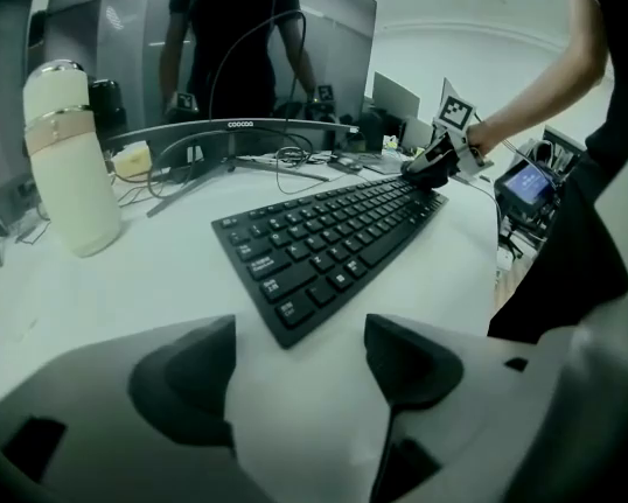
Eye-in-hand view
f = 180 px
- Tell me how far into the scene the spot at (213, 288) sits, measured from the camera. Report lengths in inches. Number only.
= 5.0
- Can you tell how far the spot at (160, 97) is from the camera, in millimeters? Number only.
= 140
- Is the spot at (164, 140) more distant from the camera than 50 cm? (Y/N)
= N.
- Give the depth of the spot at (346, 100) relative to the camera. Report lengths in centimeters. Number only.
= 32.4
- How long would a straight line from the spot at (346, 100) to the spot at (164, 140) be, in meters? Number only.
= 0.391
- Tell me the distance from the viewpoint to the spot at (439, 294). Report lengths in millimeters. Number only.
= 149
